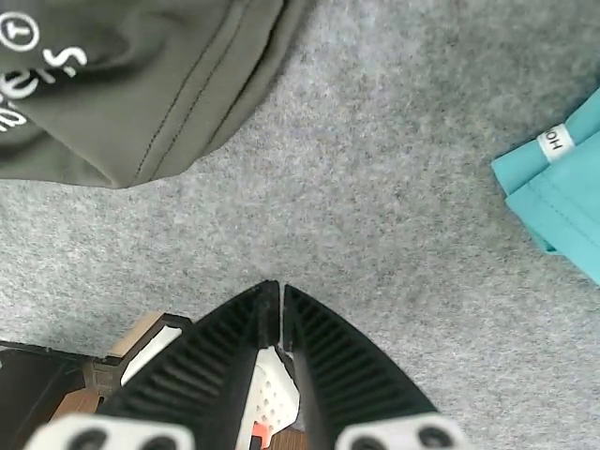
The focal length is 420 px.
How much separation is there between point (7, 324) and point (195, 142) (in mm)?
186

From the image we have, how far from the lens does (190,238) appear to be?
0.212m

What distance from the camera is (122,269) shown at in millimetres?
228

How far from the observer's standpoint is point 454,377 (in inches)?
9.98

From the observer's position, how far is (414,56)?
0.157 m

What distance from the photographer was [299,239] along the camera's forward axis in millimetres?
207

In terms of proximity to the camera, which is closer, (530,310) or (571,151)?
(571,151)

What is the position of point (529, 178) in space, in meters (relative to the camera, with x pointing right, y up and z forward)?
(0.086, 0.018, 0.165)

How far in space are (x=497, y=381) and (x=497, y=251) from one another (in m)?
0.098

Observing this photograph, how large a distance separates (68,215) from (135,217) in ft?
0.112

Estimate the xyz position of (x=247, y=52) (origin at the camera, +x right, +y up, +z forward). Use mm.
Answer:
(-24, 65, 161)

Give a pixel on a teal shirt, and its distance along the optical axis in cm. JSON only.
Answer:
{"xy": [563, 197], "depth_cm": 15.9}

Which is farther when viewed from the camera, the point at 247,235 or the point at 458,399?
the point at 458,399

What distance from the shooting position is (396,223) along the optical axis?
19.8 centimetres

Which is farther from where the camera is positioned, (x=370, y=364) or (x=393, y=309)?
(x=393, y=309)

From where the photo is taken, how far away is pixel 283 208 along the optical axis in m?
0.198

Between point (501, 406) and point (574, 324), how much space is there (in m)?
0.077

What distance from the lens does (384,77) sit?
16.2cm
